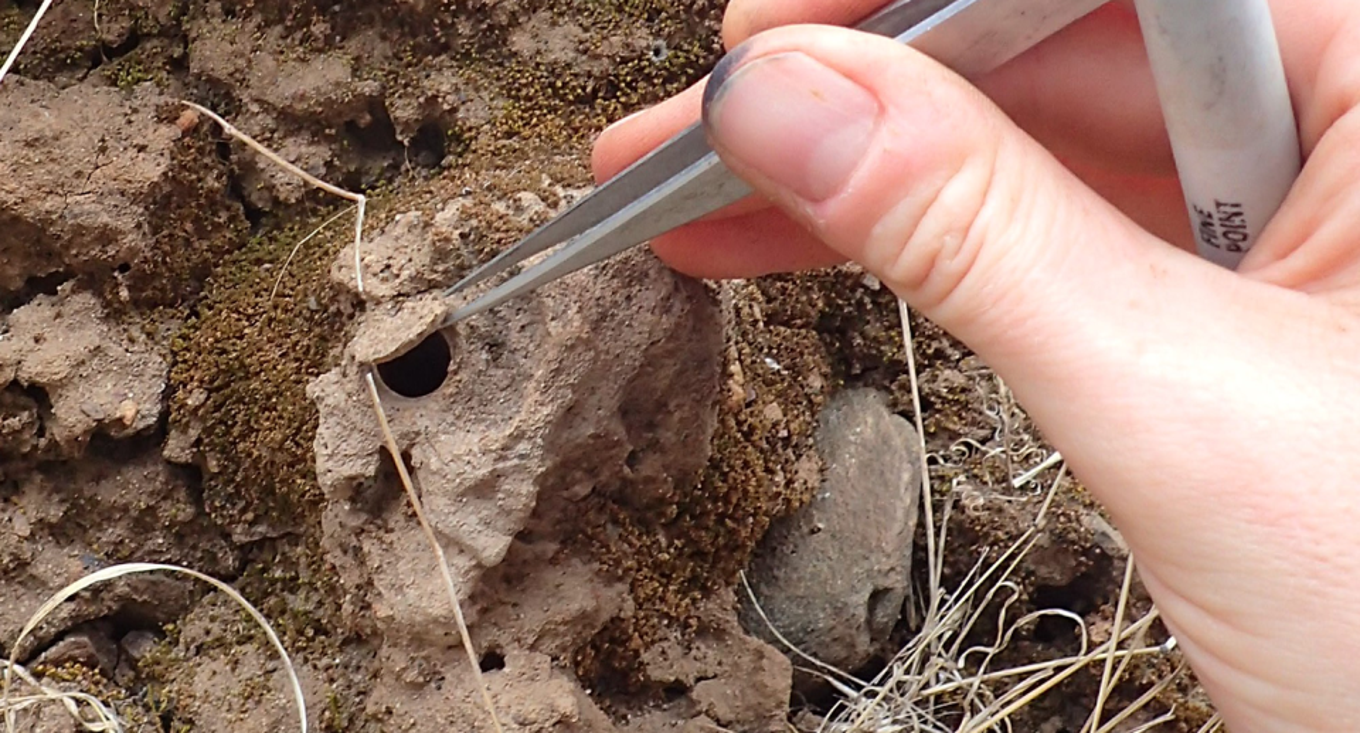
In this image, the gray stone at pixel column 843, row 540 is behind the point at column 621, row 329 by roughly 30 millimetres.
Measured from the camera, the farther of the point at column 1162, row 312 and the point at column 80, row 316 is the point at column 80, row 316.
The camera is separated from the point at column 305, row 217 by 165 millimetres.
